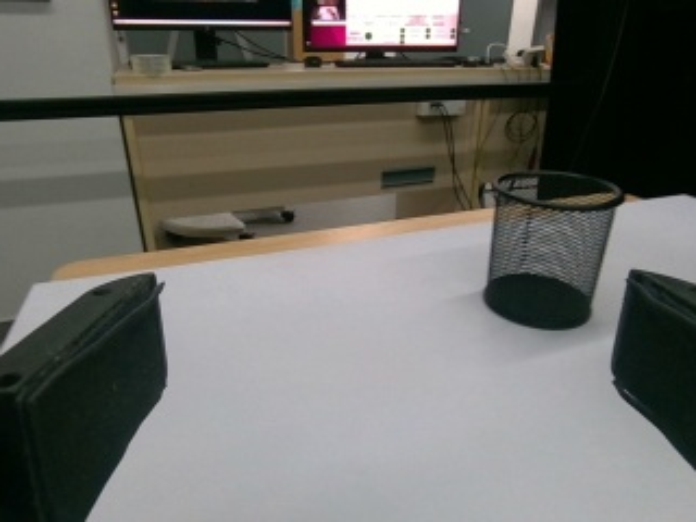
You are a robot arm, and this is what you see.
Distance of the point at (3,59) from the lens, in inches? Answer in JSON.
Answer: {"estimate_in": 44.3}
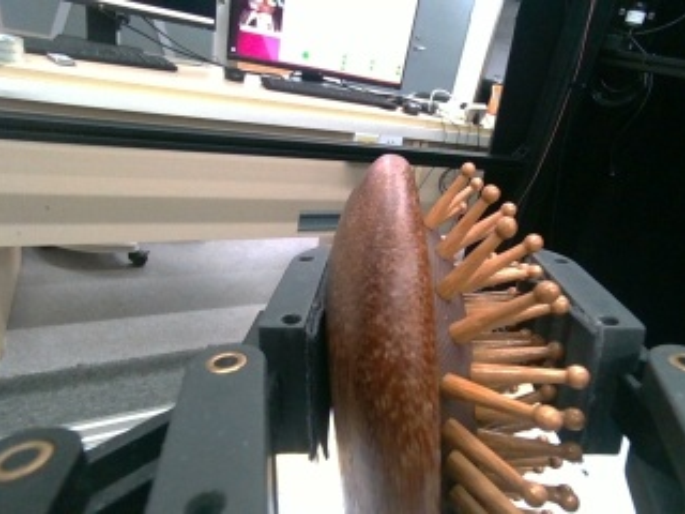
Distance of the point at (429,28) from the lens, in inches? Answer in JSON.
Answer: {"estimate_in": 162.6}
